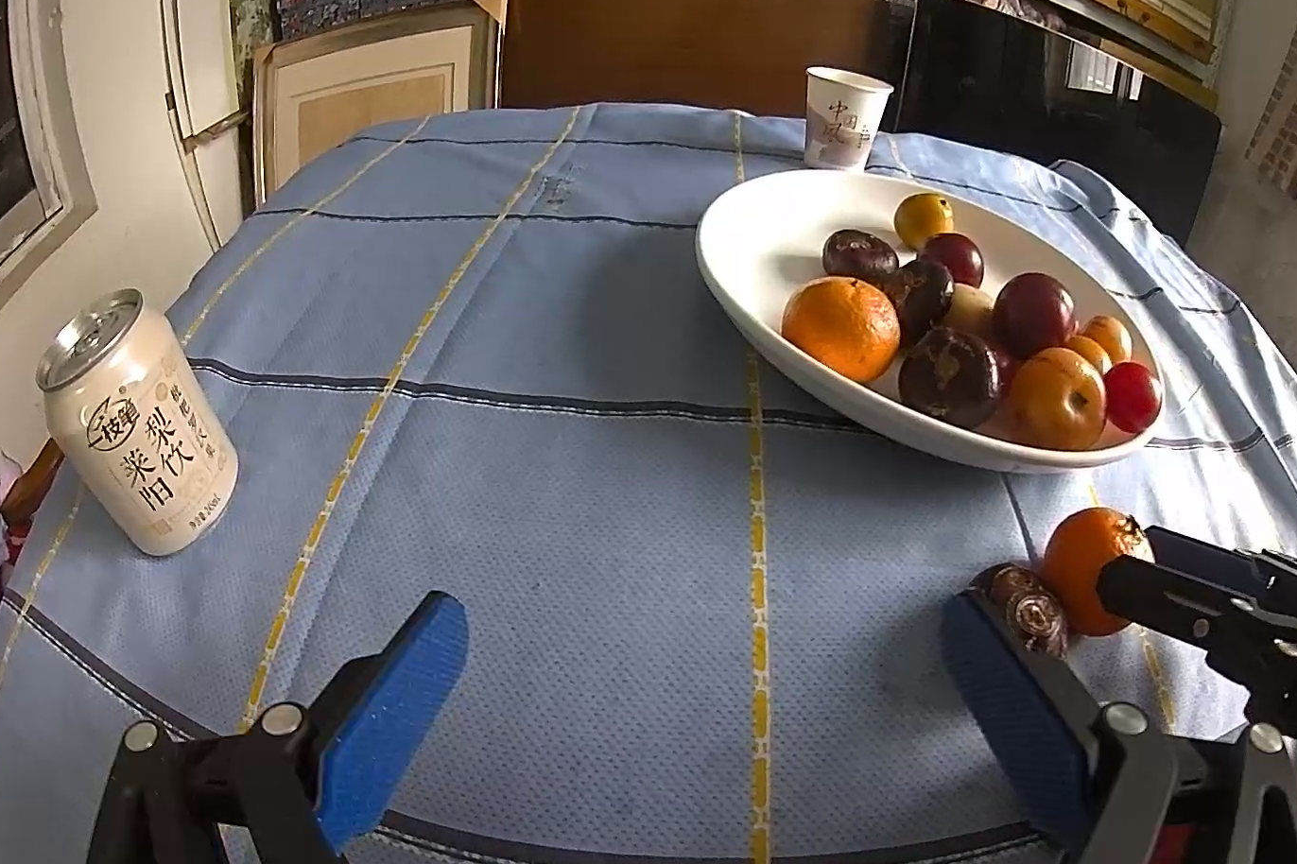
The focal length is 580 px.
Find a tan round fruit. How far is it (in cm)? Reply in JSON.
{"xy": [925, 216], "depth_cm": 31.9}
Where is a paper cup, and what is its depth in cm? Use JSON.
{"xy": [846, 105], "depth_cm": 39.6}
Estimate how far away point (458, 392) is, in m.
0.228
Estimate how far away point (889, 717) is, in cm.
15.3
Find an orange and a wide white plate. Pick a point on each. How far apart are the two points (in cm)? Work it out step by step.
Orange: at (846, 322), depth ~ 20.9 cm
Wide white plate: at (762, 233), depth ~ 30.8 cm
Gap in the image plane ~ 7.3 cm
Depth gap = 30.8 - 20.9 = 9.9 cm
Straight-line distance = sqrt(gap in the image plane**2 + depth gap**2) = sqrt(7.3**2 + 9.9**2) = 12.3 cm
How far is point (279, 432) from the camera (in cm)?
20.4
